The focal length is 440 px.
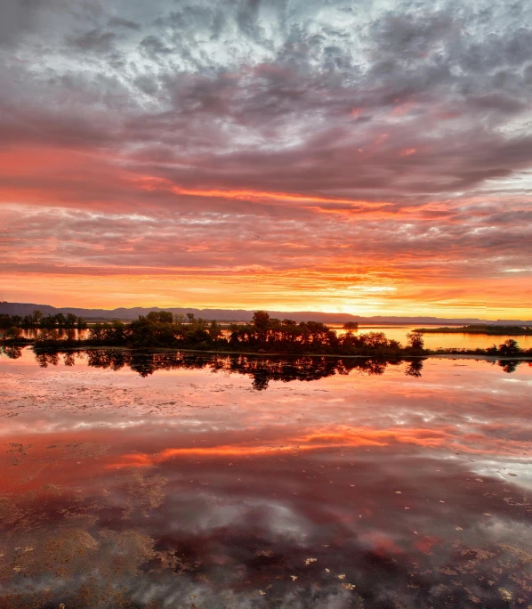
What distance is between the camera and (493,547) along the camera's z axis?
14.2 metres

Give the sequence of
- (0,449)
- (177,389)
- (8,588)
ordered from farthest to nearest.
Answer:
(177,389) > (0,449) > (8,588)

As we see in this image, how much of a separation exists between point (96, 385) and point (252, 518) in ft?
104

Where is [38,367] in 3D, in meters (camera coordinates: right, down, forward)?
(-30.86, 8.52, 59.12)

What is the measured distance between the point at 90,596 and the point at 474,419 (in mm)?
27957

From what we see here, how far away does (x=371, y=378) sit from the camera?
172 feet

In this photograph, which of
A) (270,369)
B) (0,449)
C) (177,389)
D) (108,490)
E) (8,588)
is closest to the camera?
(8,588)

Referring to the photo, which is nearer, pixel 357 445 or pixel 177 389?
pixel 357 445

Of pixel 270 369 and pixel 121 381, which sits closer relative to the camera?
pixel 121 381

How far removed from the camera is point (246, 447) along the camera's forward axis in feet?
79.0

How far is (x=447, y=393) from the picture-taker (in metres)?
42.3

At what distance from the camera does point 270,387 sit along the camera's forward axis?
44.2 meters

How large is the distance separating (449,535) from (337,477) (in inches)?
230

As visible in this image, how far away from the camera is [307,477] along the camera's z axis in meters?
19.9

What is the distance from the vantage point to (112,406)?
3388 cm

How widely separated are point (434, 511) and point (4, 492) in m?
17.2

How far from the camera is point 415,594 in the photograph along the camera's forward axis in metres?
11.8

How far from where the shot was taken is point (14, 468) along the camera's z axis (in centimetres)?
2050

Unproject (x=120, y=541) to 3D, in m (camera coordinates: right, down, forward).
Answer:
(-4.71, 7.67, 14.09)

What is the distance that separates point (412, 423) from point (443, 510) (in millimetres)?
13846

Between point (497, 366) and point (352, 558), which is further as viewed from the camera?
point (497, 366)

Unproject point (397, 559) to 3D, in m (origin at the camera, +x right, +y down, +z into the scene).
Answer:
(4.00, 7.76, 13.26)

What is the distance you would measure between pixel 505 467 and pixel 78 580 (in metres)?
19.6
